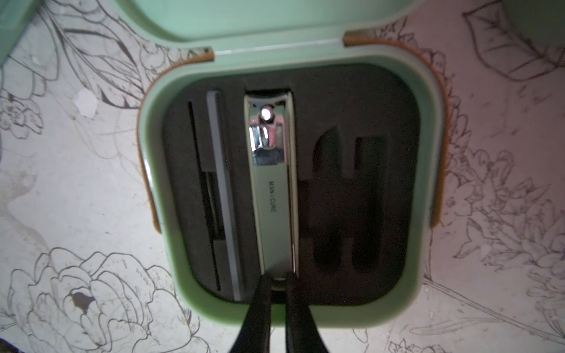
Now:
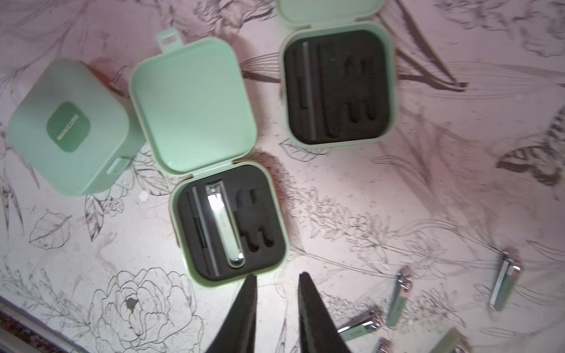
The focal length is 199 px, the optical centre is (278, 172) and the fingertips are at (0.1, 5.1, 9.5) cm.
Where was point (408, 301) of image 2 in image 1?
out of view
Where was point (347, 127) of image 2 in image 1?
out of view
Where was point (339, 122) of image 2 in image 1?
out of view
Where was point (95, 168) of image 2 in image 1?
out of view
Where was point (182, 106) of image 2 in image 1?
out of view
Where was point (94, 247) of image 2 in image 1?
out of view
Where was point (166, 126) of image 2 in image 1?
out of view
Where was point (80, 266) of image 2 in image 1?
out of view
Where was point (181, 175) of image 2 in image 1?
[178, 44]
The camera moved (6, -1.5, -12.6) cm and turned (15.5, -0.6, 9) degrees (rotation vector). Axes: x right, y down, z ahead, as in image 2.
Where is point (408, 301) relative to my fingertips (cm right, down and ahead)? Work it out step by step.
Match in image 1: out of view, so can't triangulate
Depth ≈ 20.6 cm
Right of the camera ≈ 13.6 cm
Down from the camera ≈ 12.5 cm
From the fingertips = (right, down, depth) - fingertips = (13.6, 12.5, 20.6) - (0.1, 5.1, 9.5) = (13.5, 7.4, 11.1) cm
Would closing now pinch that exact spot? no
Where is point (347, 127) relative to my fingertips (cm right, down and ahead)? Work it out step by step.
Match in image 1: out of view, so can't triangulate
Depth ≈ 19.5 cm
Right of the camera ≈ 6.9 cm
Down from the camera ≈ -4.1 cm
From the fingertips = (right, down, depth) - fingertips = (6.9, -4.1, 19.5) - (0.1, 5.1, 9.5) = (6.8, -9.2, 10.0) cm
Would closing now pinch that exact spot? no
